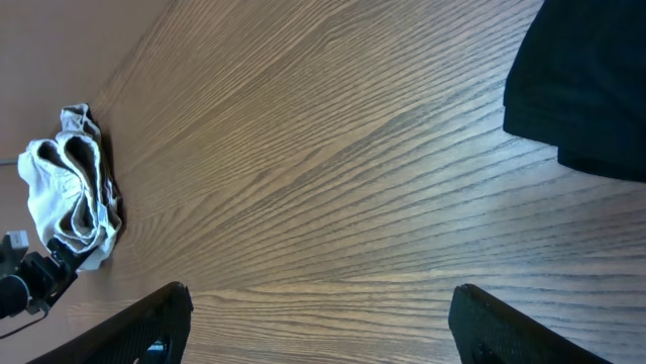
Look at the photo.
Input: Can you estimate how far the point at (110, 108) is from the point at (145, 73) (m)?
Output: It's about 0.141 m.
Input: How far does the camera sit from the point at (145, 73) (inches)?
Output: Depth: 18.7 in.
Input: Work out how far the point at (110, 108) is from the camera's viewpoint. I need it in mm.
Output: The depth is 561 mm.
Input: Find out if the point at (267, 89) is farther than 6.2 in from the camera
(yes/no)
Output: yes
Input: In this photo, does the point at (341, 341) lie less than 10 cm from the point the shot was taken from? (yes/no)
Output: no
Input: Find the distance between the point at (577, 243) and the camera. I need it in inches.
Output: I'd say 7.5 in.
